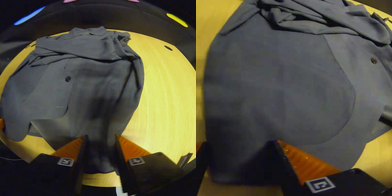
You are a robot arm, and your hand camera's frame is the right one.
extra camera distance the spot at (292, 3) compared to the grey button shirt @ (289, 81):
5 cm
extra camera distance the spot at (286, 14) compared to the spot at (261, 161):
11 cm
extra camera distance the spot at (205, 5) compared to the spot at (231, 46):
6 cm
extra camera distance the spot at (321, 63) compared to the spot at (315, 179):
13 cm
